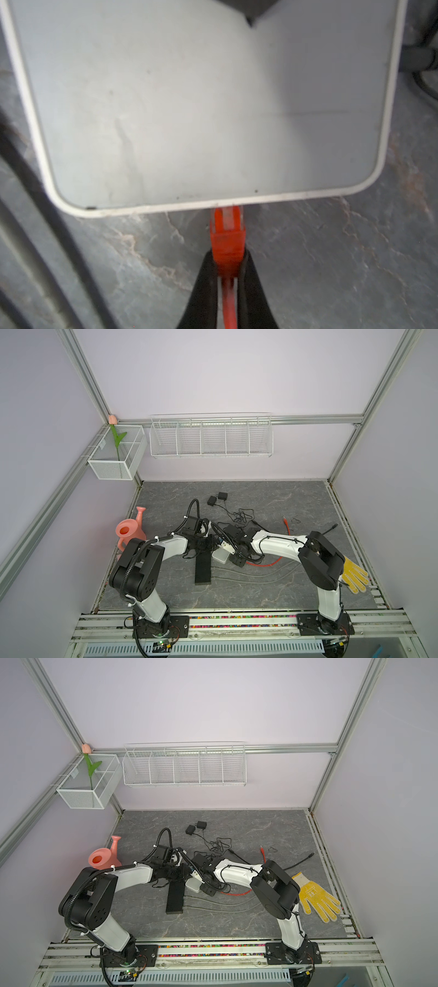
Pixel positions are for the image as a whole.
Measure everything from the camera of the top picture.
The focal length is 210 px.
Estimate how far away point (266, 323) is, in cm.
5.9
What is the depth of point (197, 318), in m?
0.060
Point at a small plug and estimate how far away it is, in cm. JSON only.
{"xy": [227, 232], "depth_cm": 7.7}
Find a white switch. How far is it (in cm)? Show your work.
Position in the image: (198, 92)
Opposite edges: (19, 90), (394, 90)
Apparent span = 394 - 19 = 375 px
True span ≈ 10.8 cm
Distance = focal length * true span / apparent span = 210 * 10.8 / 375 = 6.0 cm
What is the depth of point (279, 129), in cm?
6.4
